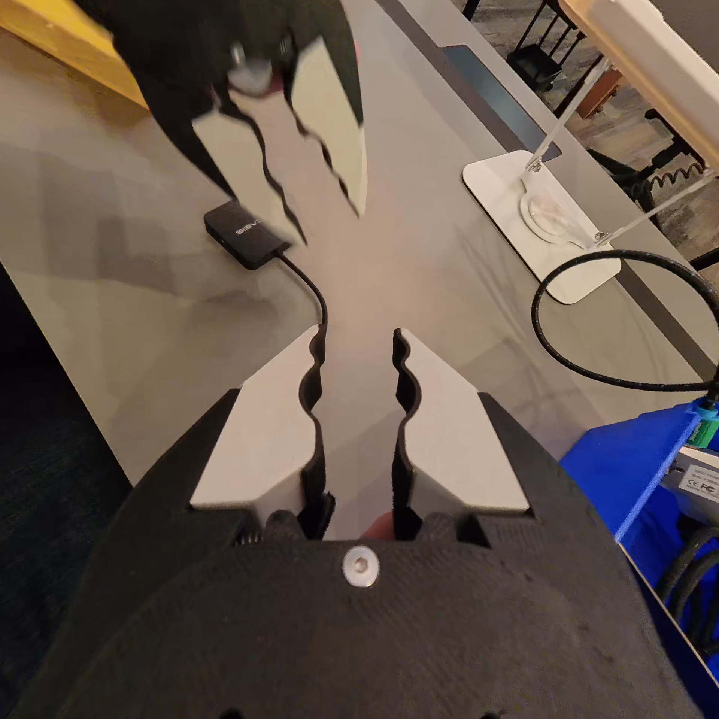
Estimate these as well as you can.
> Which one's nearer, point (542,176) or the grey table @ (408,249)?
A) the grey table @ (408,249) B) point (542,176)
A)
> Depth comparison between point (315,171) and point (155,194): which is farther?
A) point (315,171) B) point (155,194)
A)
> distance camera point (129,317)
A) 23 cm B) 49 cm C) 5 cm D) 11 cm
A)
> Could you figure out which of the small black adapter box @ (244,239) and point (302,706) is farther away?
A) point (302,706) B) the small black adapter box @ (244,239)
B)
